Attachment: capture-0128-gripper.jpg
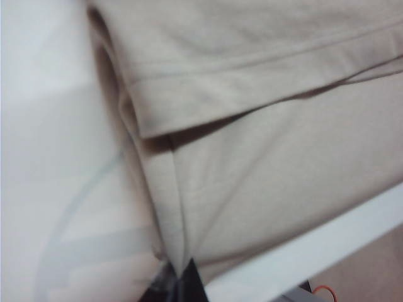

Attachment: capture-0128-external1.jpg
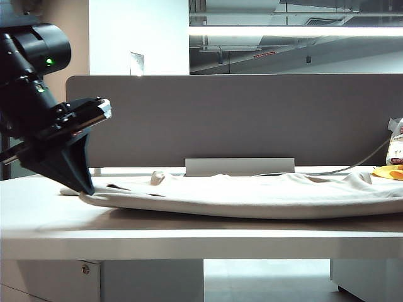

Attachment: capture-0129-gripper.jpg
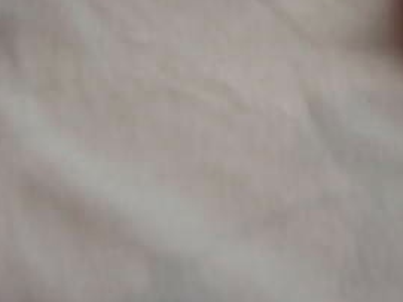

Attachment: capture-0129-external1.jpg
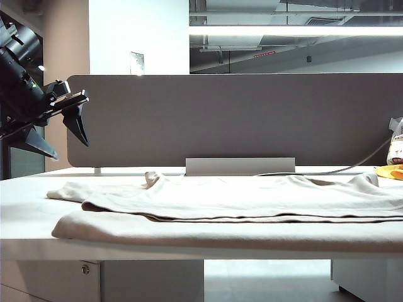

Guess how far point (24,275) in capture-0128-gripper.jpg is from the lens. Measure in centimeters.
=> Roughly 12.0 centimetres
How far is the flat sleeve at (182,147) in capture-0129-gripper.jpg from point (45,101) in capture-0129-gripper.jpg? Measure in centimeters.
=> Roughly 4.2 centimetres
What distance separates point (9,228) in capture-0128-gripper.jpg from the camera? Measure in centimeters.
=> Roughly 11.8 centimetres
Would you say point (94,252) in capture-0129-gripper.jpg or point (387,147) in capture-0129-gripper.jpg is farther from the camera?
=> Point (387,147) in capture-0129-gripper.jpg
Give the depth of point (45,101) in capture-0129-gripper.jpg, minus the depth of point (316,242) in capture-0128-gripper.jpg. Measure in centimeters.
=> 2.6 centimetres
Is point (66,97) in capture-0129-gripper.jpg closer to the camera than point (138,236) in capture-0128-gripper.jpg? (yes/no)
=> No
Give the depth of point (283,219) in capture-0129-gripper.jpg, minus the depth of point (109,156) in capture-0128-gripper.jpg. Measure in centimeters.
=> 8.0 centimetres
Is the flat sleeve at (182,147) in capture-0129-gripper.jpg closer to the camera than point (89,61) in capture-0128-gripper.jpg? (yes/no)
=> No
